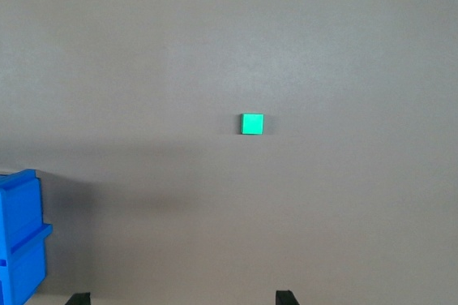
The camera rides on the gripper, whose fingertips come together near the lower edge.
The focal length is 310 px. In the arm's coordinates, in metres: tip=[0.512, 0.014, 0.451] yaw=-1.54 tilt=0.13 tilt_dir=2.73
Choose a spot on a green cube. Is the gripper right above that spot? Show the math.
Green cube: at (252, 121)
Spot straight below the gripper: (210, 158)
Error right in the picture ≈ 0.077 m
Error up in the picture ≈ 0.071 m
Picture right, in the arm's axes = (cos(yaw), sin(yaw)) = (cos(-1.54), sin(-1.54)) = (0.031, -1.000)
Picture up, in the arm's axes = (-sin(yaw), cos(yaw)) = (1.000, 0.031)
Move = error right × picture right + error up × picture up = 0.077 × (0.031, -1.000) + 0.071 × (1.000, 0.031) = (0.073, -0.075) m
New position = tip + move = (0.512, 0.014) + (0.073, -0.075) = (0.585, -0.061) m
Length of the move = √(0.073² + (-0.075)²) = 0.105 m
Lined up (within 0.02 m)? 0.105 ≥ 0.02, so no
